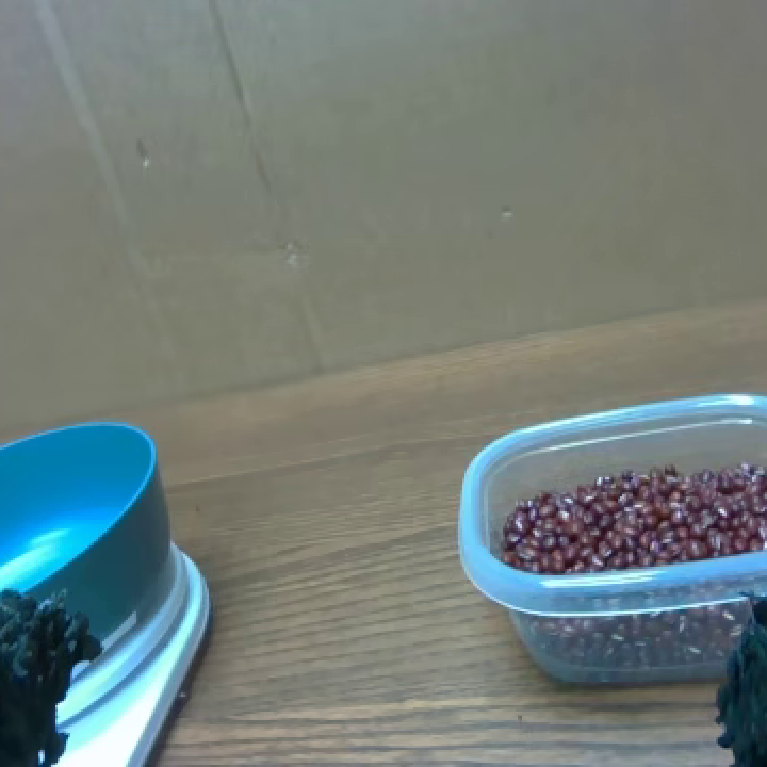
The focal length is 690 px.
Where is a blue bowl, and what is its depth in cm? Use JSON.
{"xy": [37, 520], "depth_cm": 40.0}
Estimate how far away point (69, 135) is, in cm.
57.7
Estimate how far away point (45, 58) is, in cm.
55.2
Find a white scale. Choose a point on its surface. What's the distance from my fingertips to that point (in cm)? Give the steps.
Where the fingertips would meet: at (406, 634), depth ≈ 9.5 cm
White scale: at (118, 706), depth ≈ 30.8 cm
Forward = object depth - fingertip depth = 30.8 - 9.5 = 21.3 cm
Right of the fingertips ≈ -13.0 cm
Down from the fingertips ≈ 11.1 cm
Total distance = sqrt(forward^2 + right^2 + down^2) = sqrt(21.3^2 + (-13.0)^2 + 11.1^2) = 27.3 cm
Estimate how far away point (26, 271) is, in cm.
63.2
